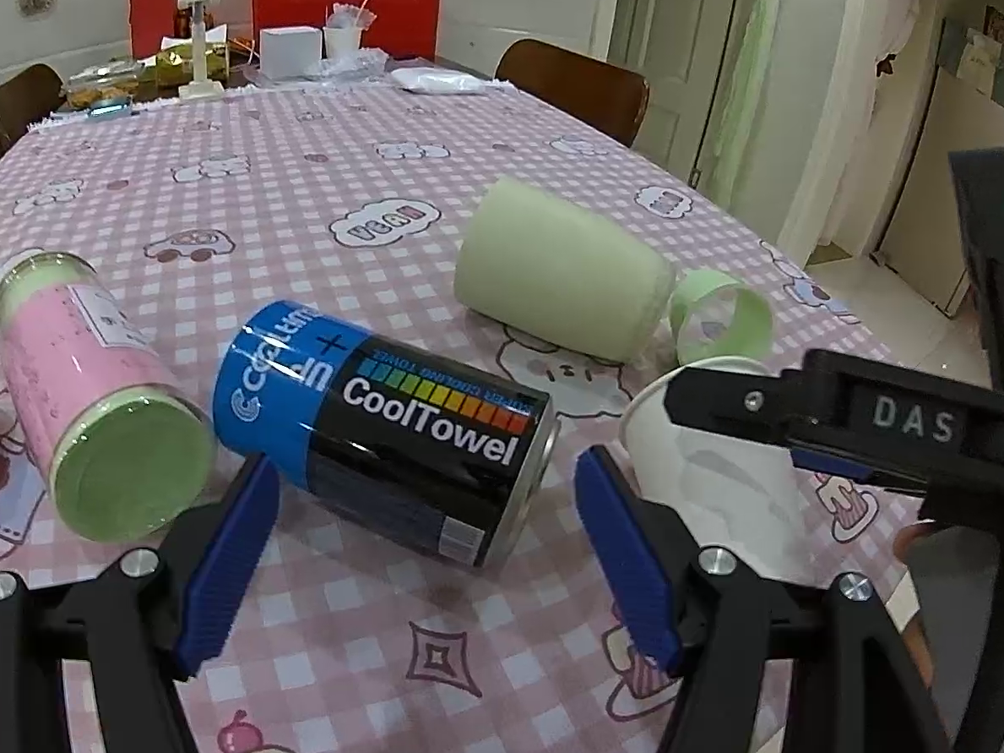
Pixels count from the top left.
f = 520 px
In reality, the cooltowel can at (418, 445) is 0.06 m wide.
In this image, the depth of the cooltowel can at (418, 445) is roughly 0.15 m.
